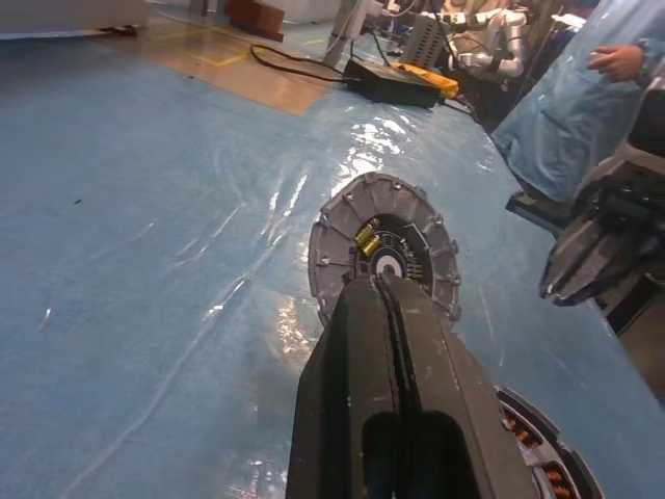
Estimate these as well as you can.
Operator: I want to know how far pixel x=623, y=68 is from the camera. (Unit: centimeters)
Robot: 95.2 centimeters.
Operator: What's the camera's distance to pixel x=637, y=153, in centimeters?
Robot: 21.7 centimeters.
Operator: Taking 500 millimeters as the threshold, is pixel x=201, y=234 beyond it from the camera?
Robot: No.
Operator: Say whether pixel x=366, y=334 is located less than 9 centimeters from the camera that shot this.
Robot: Yes.
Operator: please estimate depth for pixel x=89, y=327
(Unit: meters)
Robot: 0.187 meters.
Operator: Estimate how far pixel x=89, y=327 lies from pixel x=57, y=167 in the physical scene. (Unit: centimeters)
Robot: 14.9 centimeters.
